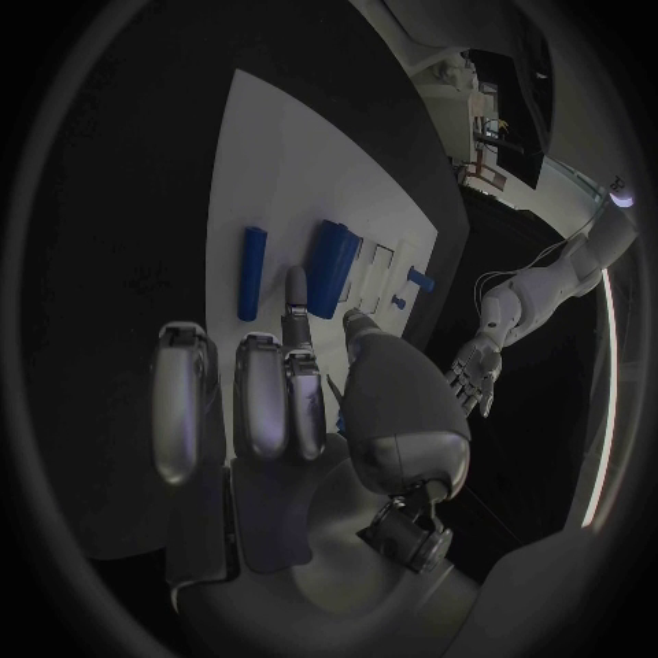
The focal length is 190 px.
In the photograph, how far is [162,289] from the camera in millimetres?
87

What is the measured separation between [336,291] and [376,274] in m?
0.078

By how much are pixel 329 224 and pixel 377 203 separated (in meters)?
0.083

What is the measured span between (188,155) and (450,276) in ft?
2.287

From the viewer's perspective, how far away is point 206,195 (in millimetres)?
84

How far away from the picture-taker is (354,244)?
0.138 metres

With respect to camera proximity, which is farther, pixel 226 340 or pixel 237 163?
pixel 226 340

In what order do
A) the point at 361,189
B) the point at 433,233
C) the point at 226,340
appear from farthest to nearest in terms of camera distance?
the point at 433,233 → the point at 361,189 → the point at 226,340

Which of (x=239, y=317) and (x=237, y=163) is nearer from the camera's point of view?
(x=237, y=163)

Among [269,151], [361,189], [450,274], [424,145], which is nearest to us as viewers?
[269,151]

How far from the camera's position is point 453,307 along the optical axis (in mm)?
731

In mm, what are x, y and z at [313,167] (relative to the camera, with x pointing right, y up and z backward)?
(-9, 97, -119)

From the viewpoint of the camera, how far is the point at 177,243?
0.084 meters

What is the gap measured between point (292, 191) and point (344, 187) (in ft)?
0.173

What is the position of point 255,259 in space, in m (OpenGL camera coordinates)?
(-0.043, 0.034, -0.107)

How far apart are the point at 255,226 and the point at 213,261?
3.3cm

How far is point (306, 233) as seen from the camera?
5.52 inches

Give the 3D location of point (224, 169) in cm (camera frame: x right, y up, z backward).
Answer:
(-5.9, 7.5, -8.3)

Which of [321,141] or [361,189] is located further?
[361,189]

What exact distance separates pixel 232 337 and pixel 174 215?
8.1cm

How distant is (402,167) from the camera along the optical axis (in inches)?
7.11

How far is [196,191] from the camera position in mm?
80

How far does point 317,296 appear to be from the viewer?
0.143 meters
